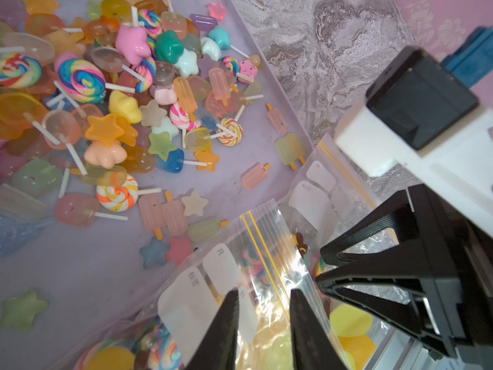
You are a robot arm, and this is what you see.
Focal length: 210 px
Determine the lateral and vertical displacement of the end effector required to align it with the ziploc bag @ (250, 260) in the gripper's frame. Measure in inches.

Move 0.4 in left and 0.8 in down.

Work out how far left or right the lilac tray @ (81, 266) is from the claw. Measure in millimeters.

Just about 128 mm left.

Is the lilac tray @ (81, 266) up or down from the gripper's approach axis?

It's down.

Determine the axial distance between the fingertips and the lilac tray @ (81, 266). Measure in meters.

Something like 0.042 m.

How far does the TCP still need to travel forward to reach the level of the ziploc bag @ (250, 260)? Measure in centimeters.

The ziploc bag @ (250, 260): 4.2 cm.

